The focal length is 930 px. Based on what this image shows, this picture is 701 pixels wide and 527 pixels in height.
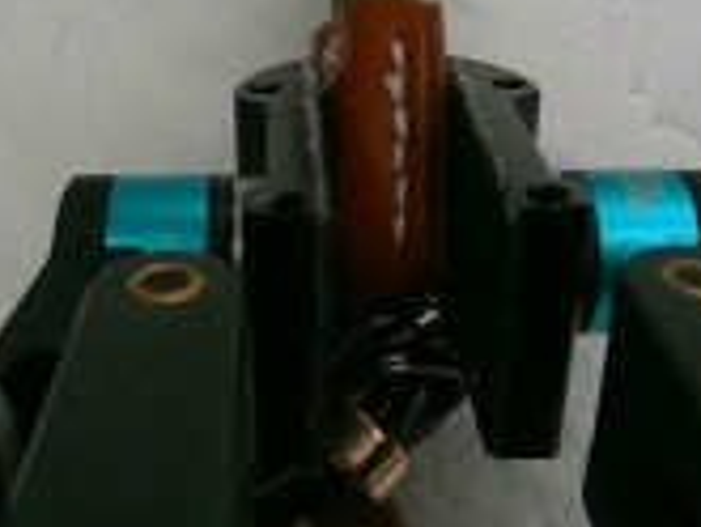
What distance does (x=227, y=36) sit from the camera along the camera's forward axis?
117mm

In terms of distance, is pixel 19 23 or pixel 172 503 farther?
pixel 19 23

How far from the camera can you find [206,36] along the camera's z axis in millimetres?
117

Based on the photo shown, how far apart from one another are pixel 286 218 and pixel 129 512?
28 millimetres

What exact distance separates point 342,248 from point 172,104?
38 millimetres

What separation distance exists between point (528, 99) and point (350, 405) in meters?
0.034

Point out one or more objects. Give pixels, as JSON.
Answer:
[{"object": "keyring strap", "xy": [380, 2]}]

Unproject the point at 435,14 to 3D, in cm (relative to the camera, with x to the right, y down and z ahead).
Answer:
(0.9, -2.5, 9.3)

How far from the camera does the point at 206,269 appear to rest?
7.2 cm

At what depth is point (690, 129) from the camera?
0.373 feet

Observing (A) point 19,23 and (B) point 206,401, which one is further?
(A) point 19,23

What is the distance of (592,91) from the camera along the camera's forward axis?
0.378 feet

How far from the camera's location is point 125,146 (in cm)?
11.2

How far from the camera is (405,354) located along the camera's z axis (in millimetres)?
89

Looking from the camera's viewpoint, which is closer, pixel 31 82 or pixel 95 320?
pixel 95 320

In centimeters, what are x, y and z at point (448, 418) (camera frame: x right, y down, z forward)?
(1.0, 1.5, 9.5)

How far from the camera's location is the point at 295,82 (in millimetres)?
94

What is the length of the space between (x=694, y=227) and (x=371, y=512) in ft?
0.125
